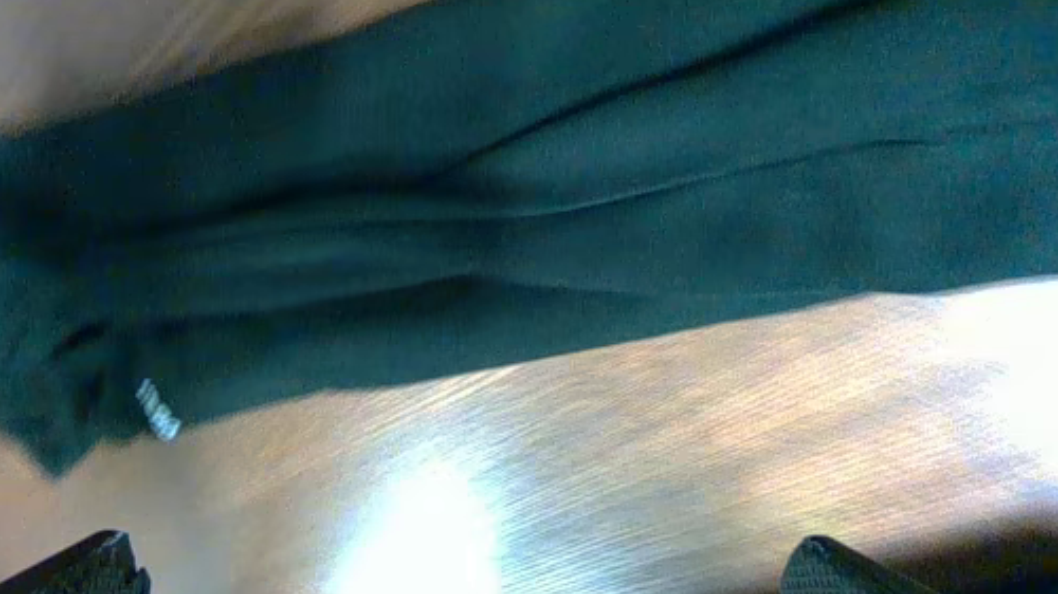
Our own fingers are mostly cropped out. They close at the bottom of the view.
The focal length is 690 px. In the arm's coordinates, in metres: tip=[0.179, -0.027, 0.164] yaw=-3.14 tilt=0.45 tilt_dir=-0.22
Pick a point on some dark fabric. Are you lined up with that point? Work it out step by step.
Dark fabric: at (682, 136)
Going straight down, the gripper lands at: (667, 279)
Gap right in the picture ≈ 0.000 m
Gap up in the picture ≈ 0.047 m
Picture right, in the arm's axes = (cos(yaw), sin(yaw)) = (cos(-3.14), sin(-3.14)) = (-1.000, -0.002)
Picture up, in the arm's axes = (-sin(yaw), cos(yaw)) = (0.002, -1.000)
Move = gap right · picture right + gap up · picture up = 0.000 · (-1.000, -0.002) + 0.047 · (0.002, -1.000) = (0.000, -0.047) m
Target = tip + move = (0.179, -0.027) + (0.000, -0.047) = (0.179, -0.074) m
Distance to move = √(0.000² + (-0.047)²) = 0.047 m
Lined up (within 0.02 m)? 0.047 ≥ 0.02, so no
